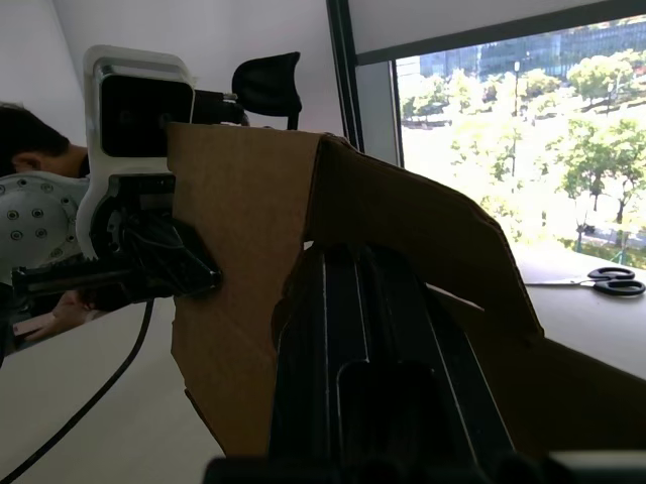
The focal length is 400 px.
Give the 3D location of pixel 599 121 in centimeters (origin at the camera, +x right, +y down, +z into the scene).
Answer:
(67.6, -29.4, 97.1)

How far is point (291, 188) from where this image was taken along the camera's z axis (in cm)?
9.3

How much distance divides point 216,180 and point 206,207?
0.59 inches

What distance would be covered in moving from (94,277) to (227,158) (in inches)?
3.92

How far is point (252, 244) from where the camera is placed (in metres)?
0.114

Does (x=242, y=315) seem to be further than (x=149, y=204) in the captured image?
No

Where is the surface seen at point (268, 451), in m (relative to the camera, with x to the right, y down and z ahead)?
(-0.009, 0.032, 0.061)

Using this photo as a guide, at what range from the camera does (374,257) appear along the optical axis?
79mm

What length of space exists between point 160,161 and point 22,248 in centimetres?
11.5

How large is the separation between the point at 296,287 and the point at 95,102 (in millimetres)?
142

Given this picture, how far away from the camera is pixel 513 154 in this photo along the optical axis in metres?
1.134

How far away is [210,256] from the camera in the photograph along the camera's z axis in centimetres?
14.9

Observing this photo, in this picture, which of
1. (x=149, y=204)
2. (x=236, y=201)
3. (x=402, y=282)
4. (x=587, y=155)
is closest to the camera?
(x=402, y=282)

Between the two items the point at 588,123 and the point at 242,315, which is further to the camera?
the point at 588,123

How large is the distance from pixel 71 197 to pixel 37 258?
0.042 meters

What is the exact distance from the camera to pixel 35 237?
0.786ft

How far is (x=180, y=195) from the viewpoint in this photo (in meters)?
0.181

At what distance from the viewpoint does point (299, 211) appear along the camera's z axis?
9.1cm

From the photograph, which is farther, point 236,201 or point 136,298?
point 136,298

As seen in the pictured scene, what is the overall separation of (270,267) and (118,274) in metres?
0.111

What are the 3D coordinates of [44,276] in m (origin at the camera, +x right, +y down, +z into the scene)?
(-0.125, 0.016, 0.176)

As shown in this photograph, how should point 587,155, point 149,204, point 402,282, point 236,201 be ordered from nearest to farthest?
point 402,282, point 236,201, point 149,204, point 587,155

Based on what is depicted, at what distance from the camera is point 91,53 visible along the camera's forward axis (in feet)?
0.593
